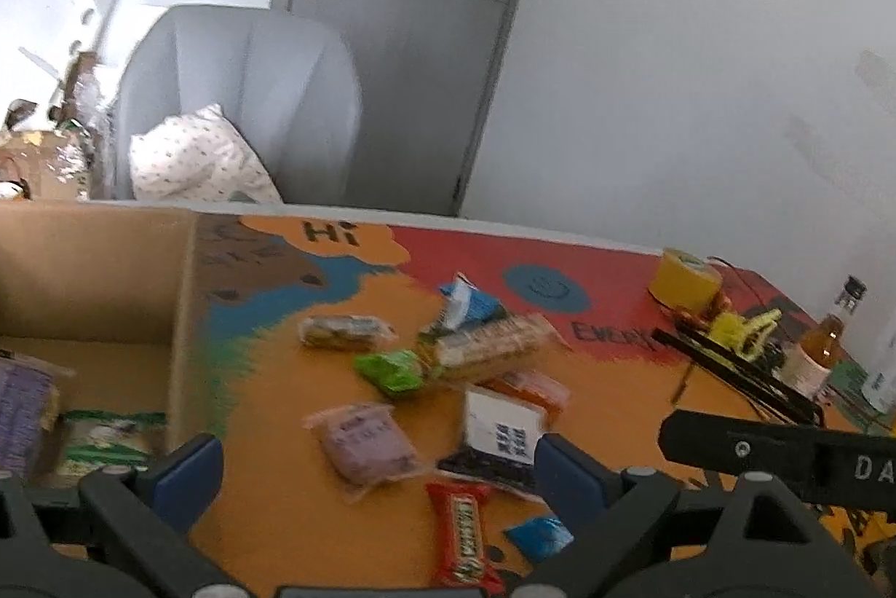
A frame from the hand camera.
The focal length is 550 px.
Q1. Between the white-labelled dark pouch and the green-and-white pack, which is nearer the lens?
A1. green-and-white pack

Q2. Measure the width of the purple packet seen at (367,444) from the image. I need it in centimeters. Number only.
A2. 4.2

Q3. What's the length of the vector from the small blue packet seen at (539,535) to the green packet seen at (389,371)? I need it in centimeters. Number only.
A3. 13.6

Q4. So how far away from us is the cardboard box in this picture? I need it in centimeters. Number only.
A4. 28.8

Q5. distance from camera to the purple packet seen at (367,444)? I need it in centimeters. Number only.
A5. 28.3

